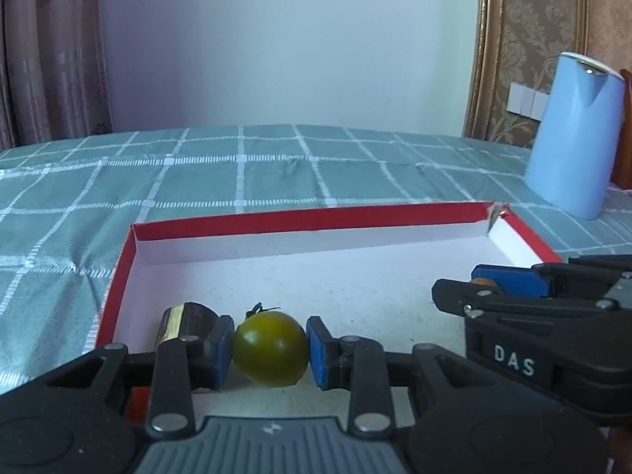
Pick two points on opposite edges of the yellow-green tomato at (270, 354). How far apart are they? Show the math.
Real span ≈ 3.1 cm
Endpoints: (270, 310), (270, 386)
Apparent span = 386 − 310 = 76 px
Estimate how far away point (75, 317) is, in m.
0.20
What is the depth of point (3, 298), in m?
0.20
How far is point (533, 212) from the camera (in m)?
0.35
